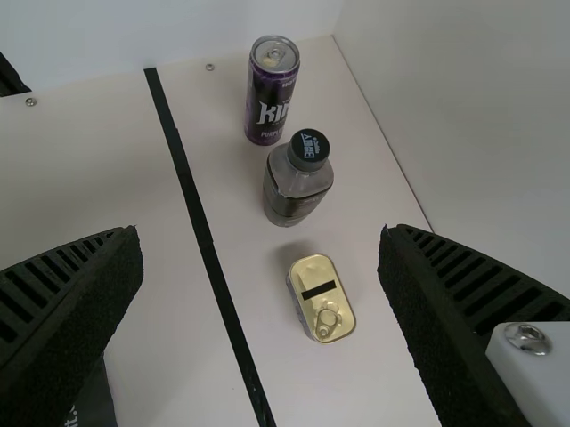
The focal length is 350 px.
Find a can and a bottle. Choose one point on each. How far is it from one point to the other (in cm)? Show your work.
Can: at (273, 55), depth ≈ 38.5 cm
Bottle: at (297, 180), depth ≈ 35.7 cm
Difference across the image ≈ 14.3 cm
Depth difference = 38.5 − 35.7 = 2.8 cm
Straight-line distance = √(difference across the image² + depth difference²) = √(14.3² + 2.8²) = 14.6 cm
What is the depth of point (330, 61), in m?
0.593
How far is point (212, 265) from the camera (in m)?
0.446
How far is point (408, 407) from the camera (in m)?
0.424
